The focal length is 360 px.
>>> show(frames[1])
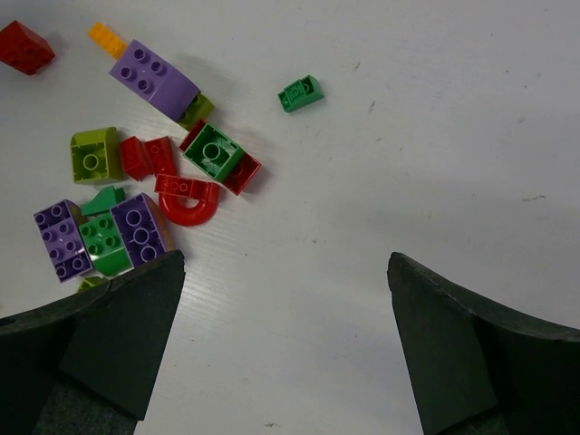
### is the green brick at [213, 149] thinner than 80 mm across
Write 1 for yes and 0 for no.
1

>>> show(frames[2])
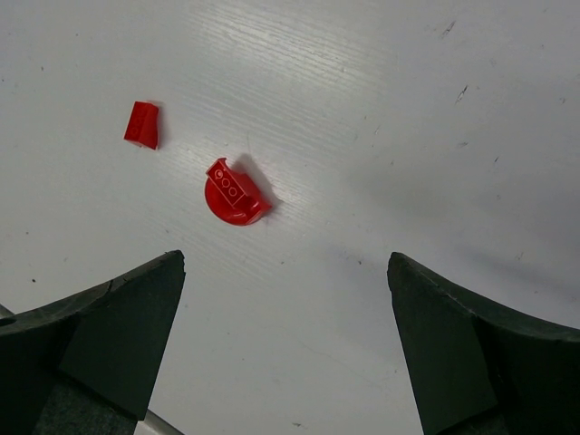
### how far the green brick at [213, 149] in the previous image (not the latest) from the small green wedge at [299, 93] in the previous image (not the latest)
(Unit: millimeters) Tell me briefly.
Around 83 mm, point to point.

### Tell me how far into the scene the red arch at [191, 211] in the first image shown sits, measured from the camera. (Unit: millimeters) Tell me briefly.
Roughly 297 mm from the viewpoint.

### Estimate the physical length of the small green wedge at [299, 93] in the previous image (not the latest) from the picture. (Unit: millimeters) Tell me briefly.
It measures roughly 35 mm.

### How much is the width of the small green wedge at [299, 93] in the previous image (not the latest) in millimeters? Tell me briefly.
Approximately 20 mm.

